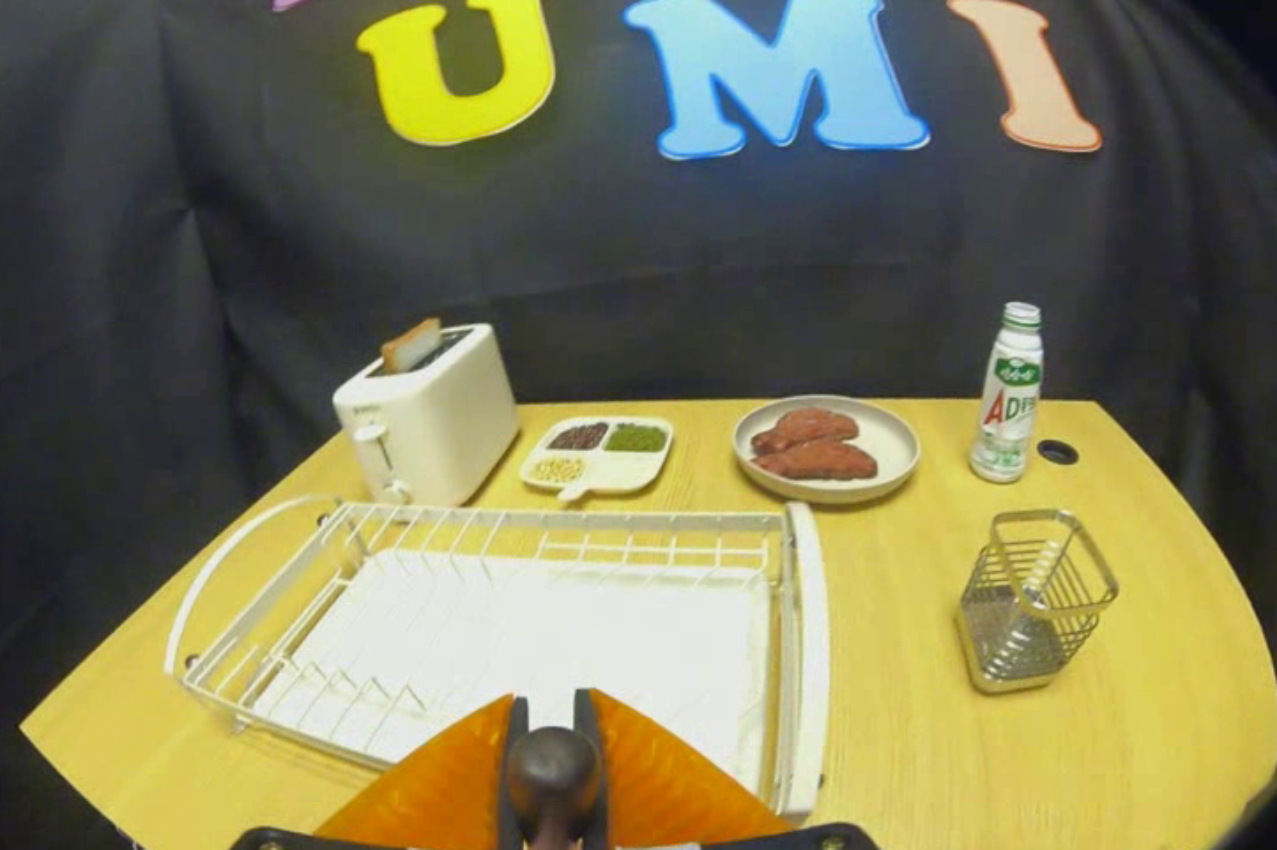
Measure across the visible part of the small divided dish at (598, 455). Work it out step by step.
True size ≈ 16.6 cm
Edge pixels: (523, 464), (669, 449)
Size in pixels = √((669 - 523)² + (464 - 449)²) = 147 px
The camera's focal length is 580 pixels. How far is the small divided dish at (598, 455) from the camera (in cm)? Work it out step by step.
Distance from the camera = focal length × true size / size in pixels = 580 × 16.6 / 147 = 65.5 cm
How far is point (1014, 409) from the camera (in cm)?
42.1
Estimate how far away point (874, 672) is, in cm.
31.8
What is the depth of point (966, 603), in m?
0.324
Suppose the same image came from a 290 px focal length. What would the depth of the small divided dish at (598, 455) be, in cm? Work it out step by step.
Distance from the camera = focal length × true size / size in pixels = 290 × 16.6 / 147 = 32.7 cm
